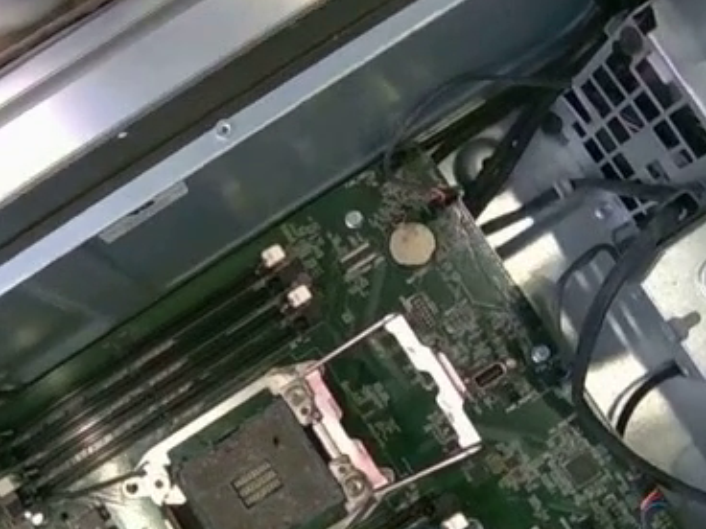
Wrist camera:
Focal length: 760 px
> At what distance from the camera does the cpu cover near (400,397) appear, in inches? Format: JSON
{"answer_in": 13.0}
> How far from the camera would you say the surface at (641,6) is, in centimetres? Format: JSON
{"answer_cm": 28.4}
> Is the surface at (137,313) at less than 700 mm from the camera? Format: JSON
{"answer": true}
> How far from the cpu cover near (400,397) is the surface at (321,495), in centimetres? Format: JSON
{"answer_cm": 5.4}
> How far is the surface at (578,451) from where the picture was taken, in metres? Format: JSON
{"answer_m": 0.333}
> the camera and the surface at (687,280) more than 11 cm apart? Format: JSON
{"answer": true}
